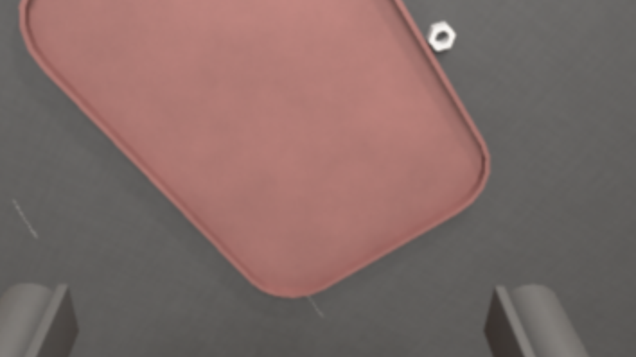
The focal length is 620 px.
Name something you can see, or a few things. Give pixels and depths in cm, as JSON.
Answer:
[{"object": "tray", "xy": [257, 74], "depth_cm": 35.7}, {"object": "nut", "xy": [446, 40], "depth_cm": 35.7}]

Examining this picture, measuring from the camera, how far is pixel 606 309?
1.574 ft

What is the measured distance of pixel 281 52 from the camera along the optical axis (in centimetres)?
35.2

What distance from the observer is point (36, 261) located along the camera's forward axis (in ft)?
1.346

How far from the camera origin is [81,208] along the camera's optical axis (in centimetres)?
39.4

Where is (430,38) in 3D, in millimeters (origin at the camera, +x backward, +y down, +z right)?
(-352, -78, 62)

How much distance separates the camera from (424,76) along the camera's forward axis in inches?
14.45

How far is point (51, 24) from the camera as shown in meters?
0.332

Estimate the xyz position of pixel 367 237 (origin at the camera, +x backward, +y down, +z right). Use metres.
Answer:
(-0.422, 0.040, 0.033)

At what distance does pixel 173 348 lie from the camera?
1.511ft

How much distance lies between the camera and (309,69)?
1.176 feet
